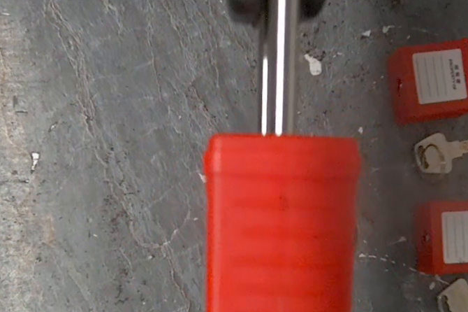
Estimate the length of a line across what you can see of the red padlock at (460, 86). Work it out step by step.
Actual size ≈ 4.0 cm
Opposite edges: (454, 40), (464, 113)
Size in pixels = sqrt((464 - 454)^2 + (113 - 40)^2) = 74 px
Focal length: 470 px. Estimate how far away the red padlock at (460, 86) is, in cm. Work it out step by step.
Distance = focal length * actual size / size in pixels = 470 * 4.0 / 74 = 25.4 cm
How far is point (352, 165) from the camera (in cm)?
6.2
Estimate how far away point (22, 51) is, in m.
0.256
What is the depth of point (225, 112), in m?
0.271
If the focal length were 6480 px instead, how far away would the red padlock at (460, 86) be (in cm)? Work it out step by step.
Distance = focal length * actual size / size in pixels = 6480 * 4.0 / 74 = 350.3 cm
